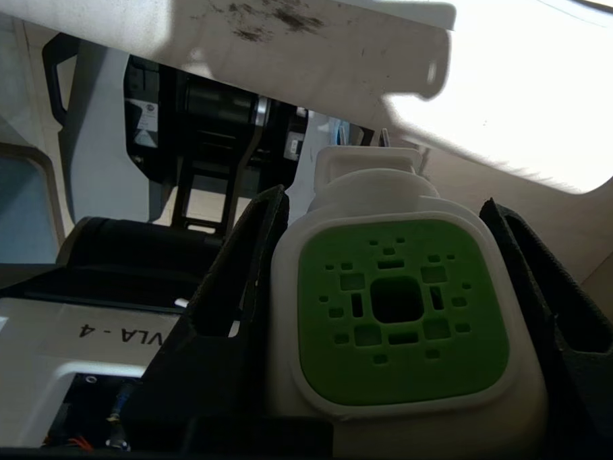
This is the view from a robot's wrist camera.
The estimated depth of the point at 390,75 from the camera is 233 mm.
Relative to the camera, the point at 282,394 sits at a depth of 78 mm.
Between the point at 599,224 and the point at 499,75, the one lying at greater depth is the point at 599,224.
